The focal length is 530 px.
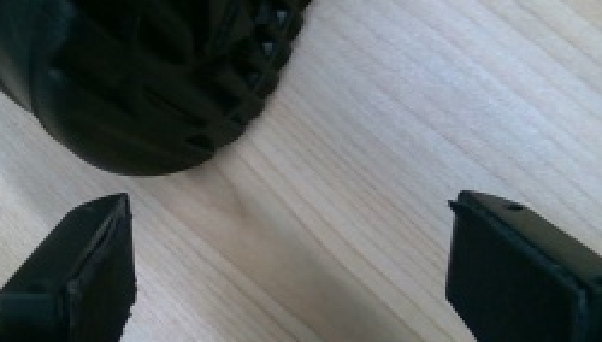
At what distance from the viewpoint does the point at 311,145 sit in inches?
6.06

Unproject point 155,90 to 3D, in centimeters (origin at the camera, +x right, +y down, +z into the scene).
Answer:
(-2.9, -1.6, 10.2)

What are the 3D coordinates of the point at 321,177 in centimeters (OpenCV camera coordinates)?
(0.5, 0.2, 15.2)

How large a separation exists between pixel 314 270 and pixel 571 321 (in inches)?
3.32

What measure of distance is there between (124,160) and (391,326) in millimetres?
86

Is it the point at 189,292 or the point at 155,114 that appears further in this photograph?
the point at 189,292

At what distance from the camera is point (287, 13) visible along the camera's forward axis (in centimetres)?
14.0

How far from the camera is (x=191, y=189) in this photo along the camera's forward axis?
0.496ft

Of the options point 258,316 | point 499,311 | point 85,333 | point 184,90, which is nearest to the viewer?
point 85,333

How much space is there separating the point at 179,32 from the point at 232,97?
0.110 ft

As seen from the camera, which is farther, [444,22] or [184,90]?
[444,22]

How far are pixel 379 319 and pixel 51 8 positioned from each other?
0.113m

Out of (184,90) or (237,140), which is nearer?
(184,90)

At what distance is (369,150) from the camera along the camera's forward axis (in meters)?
0.154

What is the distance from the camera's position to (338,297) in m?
0.147

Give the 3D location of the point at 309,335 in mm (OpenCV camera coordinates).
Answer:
(2, 46, 145)

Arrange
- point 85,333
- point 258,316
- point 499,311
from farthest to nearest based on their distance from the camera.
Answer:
point 258,316
point 499,311
point 85,333

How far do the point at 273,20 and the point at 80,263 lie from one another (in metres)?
0.087

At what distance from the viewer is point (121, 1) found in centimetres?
8.2

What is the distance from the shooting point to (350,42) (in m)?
0.159

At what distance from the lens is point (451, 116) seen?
15.6 cm

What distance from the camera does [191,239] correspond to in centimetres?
14.9
